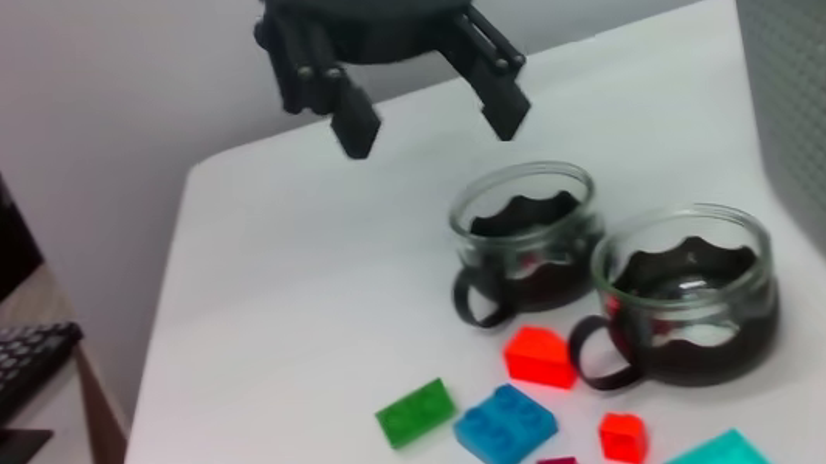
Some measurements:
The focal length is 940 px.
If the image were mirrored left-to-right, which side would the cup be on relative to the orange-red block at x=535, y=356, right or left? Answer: left
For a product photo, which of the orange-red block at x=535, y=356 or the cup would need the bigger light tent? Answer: the cup
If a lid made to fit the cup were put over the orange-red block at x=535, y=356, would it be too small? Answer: no
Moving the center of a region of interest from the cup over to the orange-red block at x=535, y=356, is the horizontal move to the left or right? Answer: left
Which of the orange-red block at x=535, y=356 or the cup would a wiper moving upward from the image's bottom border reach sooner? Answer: the orange-red block
